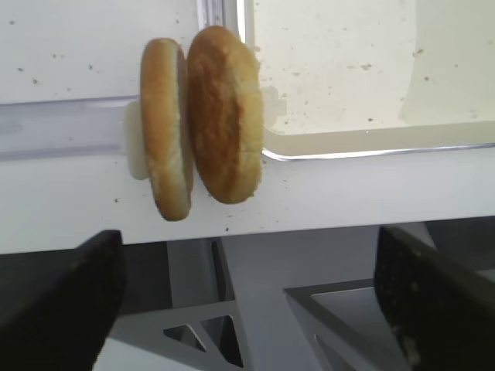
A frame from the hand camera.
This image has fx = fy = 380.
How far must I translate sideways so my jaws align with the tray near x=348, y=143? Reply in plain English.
The left-right offset of the tray with respect to the end effector is 0.063 metres to the right.

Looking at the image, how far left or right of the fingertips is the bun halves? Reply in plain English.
The sideways correction needed to align the end effector with the bun halves is 0.023 metres to the left.

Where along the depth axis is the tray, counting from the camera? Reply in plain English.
The picture puts the tray at a depth of 0.236 metres.

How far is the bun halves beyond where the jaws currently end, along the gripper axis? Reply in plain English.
The axial distance from the jaws to the bun halves is 0.091 metres.

